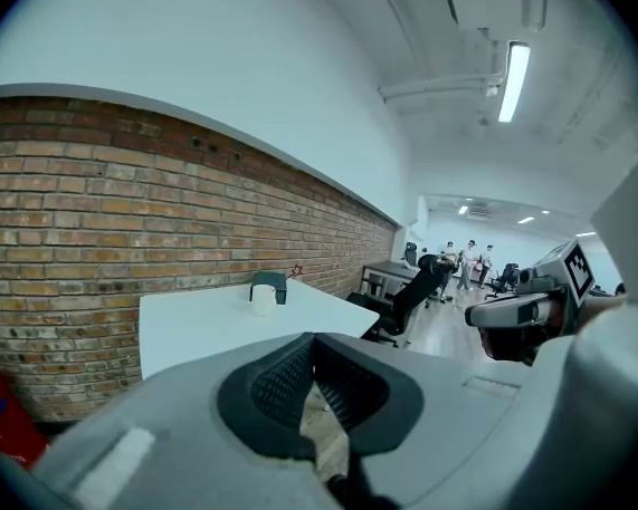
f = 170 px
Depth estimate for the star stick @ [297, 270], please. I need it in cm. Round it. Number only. 113
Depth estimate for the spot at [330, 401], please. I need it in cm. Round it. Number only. 8
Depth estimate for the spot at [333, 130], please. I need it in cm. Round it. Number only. 94
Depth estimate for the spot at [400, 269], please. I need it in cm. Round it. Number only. 215
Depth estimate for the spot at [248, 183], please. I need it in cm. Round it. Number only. 74
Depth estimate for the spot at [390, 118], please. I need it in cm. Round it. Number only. 173
